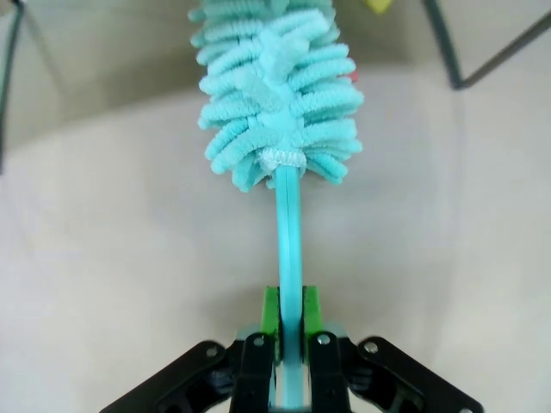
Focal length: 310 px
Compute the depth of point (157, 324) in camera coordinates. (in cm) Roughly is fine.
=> about 21 centimeters
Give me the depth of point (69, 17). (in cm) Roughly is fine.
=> about 22 centimeters
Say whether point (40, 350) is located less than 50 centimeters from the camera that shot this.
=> yes
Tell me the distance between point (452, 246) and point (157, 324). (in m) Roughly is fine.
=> about 0.21 meters
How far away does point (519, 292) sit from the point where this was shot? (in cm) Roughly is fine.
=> about 16 centimeters
